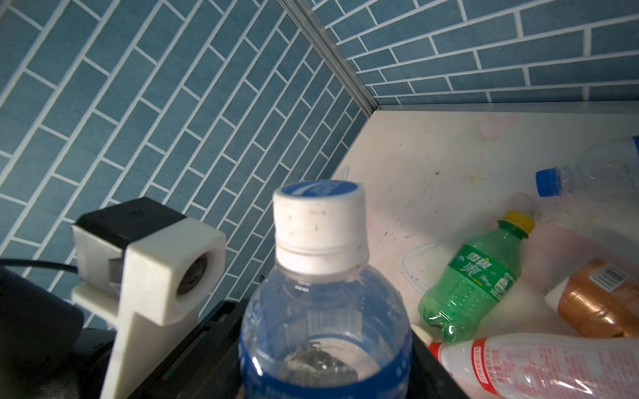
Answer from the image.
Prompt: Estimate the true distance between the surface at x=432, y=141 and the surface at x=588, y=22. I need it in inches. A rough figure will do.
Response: 9 in

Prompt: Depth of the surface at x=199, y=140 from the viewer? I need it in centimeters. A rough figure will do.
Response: 48 cm

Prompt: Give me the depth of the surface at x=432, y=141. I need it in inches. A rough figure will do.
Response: 17 in

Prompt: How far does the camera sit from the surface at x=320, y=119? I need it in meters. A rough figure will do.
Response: 0.61 m

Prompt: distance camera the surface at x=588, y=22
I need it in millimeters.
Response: 249 mm

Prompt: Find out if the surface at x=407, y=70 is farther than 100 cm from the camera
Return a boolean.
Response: false

